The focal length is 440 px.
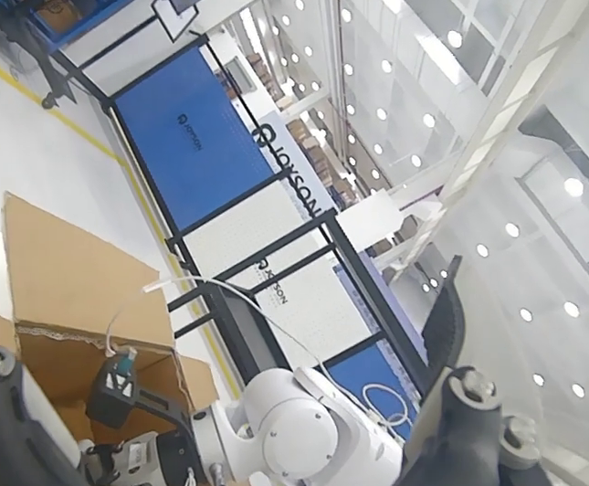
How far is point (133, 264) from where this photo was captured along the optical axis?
567 mm

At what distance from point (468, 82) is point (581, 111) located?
115.2 cm

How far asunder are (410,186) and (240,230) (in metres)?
3.366

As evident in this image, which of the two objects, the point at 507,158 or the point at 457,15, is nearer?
the point at 457,15

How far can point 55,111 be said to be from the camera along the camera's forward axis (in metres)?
2.642

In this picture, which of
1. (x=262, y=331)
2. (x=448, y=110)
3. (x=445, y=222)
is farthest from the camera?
(x=445, y=222)

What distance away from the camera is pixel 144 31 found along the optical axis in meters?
3.288

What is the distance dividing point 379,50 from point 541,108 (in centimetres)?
199.1

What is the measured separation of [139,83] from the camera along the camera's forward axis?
148.59 inches

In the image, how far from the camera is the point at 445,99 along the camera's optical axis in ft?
17.354

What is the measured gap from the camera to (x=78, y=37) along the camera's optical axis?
10.153 feet

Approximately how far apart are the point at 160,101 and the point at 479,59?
351.7 centimetres

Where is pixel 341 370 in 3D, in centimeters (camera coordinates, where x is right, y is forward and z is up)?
(32.7, 310.6, -88.8)

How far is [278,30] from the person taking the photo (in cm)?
554.4

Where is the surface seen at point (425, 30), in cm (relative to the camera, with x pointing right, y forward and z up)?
(147.6, 506.9, 238.8)

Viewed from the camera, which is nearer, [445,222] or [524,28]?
[524,28]

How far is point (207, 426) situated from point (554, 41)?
5.397 meters

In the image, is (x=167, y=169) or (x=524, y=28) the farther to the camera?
(x=524, y=28)

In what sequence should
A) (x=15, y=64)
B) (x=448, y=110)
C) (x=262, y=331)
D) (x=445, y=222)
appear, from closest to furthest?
(x=262, y=331), (x=15, y=64), (x=448, y=110), (x=445, y=222)

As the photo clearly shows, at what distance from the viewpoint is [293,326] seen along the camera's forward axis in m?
3.236

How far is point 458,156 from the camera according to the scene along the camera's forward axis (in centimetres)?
571.5

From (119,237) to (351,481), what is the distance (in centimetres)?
252.1

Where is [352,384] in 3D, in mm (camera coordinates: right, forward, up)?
(393, 3076, -972)
